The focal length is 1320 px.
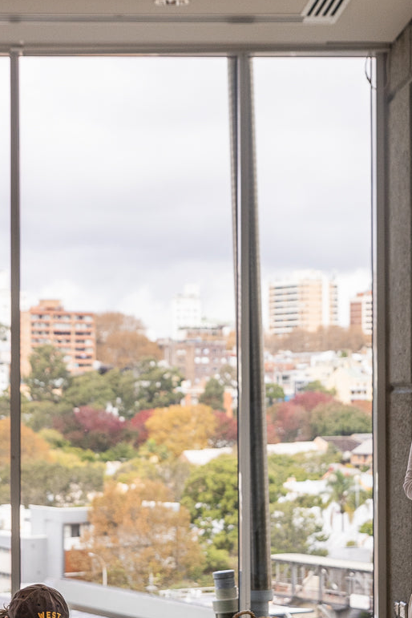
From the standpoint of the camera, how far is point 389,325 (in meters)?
6.59

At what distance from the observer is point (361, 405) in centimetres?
666

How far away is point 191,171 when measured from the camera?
6.67 m

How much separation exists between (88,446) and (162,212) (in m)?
1.23

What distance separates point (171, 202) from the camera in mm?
6661

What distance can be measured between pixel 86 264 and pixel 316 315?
3.89 ft

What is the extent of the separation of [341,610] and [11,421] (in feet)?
6.34

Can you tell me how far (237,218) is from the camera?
6647 millimetres

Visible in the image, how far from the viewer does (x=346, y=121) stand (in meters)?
6.79

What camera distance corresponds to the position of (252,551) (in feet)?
21.5

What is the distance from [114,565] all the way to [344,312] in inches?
67.8

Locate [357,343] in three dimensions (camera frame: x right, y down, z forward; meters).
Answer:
(0.77, 0.18, 6.69)

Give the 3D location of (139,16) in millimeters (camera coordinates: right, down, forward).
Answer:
(-302, -1310, 6098)

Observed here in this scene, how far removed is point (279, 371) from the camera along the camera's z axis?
21.8 feet

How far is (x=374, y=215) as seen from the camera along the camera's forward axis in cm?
671

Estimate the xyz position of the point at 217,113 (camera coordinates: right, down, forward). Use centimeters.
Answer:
(6, -97, 672)

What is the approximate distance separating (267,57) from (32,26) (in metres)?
1.22

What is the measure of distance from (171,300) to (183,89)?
106 cm
